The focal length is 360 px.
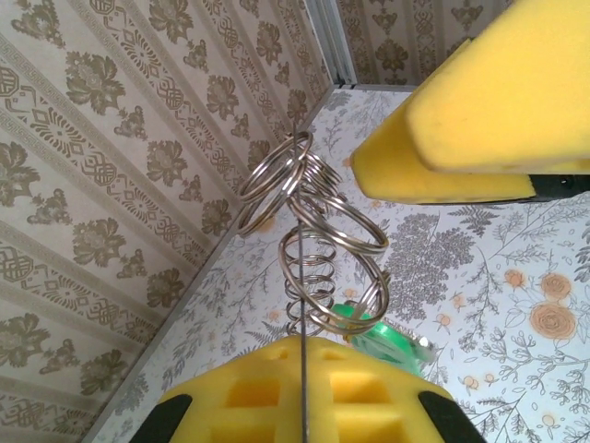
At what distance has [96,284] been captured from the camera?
47.2cm

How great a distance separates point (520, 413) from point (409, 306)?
0.145m

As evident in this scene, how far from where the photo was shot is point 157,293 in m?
0.553

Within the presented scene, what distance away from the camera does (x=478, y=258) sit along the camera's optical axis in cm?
43.4

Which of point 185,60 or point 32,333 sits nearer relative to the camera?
point 32,333

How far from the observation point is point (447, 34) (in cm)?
61.3

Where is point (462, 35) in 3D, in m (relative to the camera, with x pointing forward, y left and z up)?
(0.600, -0.277, 0.315)

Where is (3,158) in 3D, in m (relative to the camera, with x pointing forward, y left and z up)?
(0.364, 0.302, 0.065)

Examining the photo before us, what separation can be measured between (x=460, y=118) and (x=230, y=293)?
507 mm

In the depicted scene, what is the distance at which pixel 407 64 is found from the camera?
27.63 inches

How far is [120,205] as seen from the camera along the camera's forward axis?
0.474 meters

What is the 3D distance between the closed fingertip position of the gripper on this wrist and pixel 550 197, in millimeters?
100

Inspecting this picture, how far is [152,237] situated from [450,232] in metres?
0.416

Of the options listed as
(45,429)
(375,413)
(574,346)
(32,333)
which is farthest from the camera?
(45,429)

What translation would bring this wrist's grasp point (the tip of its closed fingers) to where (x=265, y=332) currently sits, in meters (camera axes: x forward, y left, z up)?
(0.386, 0.045, -0.113)

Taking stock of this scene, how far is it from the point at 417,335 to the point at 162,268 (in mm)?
377

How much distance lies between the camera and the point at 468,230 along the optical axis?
46.1cm

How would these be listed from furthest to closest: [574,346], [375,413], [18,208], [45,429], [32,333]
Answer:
[45,429] > [32,333] > [18,208] > [574,346] > [375,413]

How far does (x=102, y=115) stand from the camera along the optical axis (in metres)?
0.430

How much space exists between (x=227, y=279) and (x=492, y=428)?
38.3 cm

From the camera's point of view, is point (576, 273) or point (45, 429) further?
point (45, 429)

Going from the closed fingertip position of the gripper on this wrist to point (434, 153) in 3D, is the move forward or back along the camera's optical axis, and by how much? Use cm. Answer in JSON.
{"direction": "back", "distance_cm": 2.6}

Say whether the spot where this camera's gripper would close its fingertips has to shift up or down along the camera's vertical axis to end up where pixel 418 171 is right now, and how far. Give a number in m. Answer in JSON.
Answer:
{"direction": "up", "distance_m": 0.050}

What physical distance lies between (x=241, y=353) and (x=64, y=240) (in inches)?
10.30

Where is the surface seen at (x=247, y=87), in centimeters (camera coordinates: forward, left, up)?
(60.2, 8.5, 22.6)

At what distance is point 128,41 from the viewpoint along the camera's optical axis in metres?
0.434
